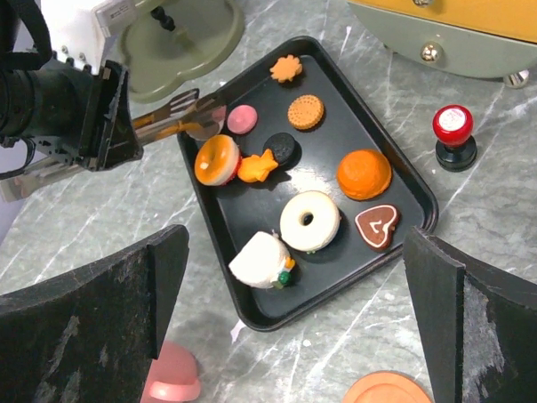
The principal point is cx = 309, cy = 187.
Express the orange cookie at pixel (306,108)'s location in a fingertip-centered frame whose axes match the camera (x right, y down, z forward). Units: mm.
=> (2, -120, 350)
